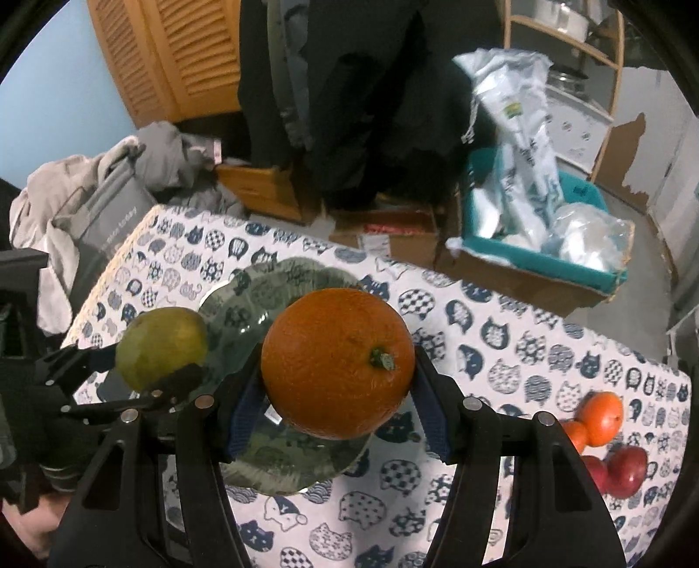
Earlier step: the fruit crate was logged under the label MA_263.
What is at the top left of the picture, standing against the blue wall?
Wooden louvered doors
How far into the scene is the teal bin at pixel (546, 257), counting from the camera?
About 32.3cm.
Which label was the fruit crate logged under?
The fruit crate was logged under the label MA_263.
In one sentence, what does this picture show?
Two robotic grippers are holding pieces of fruit over a table with a patterned cloth in a cluttered room.
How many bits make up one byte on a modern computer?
Eight bits
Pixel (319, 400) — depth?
About 8.4cm.
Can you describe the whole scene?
A black gripper holds an orange fruit above a table covered with a cat-patterned cloth, where a green plate and more fruit sit. A second gripper on the left holds a yellowish-green fruit. Behind the table are clothes, boxes, a plastic container and shelves.
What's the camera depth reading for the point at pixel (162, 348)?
About 14.9cm.
